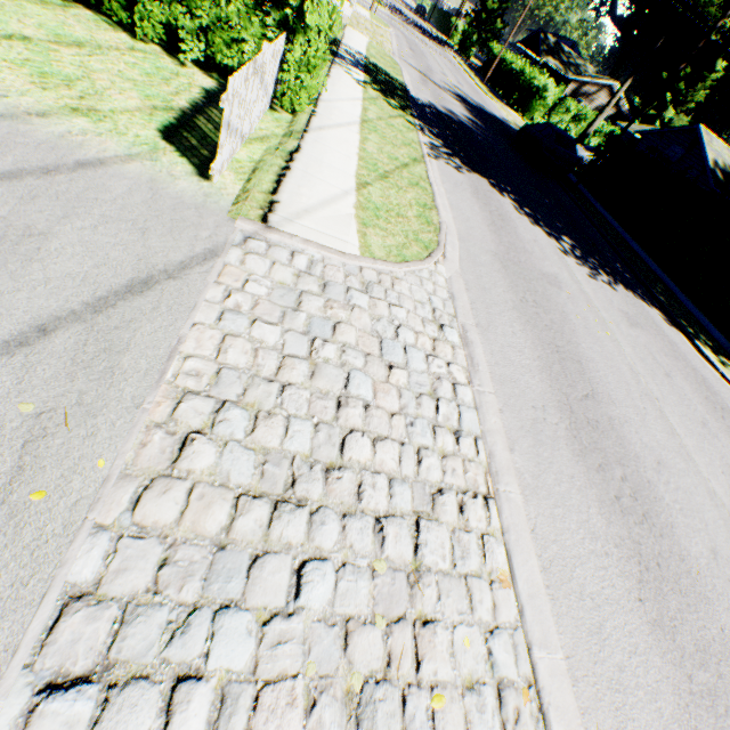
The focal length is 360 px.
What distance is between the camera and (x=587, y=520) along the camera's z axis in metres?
4.09

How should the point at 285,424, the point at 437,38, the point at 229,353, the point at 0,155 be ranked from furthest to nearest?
the point at 437,38
the point at 0,155
the point at 229,353
the point at 285,424

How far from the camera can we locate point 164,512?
2.38 meters

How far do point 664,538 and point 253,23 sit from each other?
33.9 ft

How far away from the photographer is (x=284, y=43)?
6.77m

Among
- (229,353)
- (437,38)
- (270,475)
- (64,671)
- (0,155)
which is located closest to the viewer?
(64,671)

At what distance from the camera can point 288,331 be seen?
384cm

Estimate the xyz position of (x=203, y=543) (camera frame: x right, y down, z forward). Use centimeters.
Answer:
(-104, 115, 236)

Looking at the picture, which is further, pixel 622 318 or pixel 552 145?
pixel 552 145

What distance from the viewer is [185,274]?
12.3 ft

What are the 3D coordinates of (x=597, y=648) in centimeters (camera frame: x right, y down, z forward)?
(201, 245, 315)

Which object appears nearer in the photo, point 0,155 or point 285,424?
point 285,424

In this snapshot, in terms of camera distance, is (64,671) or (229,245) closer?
(64,671)

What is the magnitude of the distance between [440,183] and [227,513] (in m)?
9.73

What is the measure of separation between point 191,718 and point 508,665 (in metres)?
2.17

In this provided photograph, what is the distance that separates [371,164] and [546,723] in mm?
8744

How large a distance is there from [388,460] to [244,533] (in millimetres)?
1373

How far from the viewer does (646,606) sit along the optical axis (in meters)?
3.69

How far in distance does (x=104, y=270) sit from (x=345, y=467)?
9.28 feet

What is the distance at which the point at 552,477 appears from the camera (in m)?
4.27

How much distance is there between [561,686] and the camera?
281 centimetres

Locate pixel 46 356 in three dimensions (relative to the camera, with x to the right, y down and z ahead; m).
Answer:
(-2.34, -0.06, 2.67)

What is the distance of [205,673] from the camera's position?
199cm
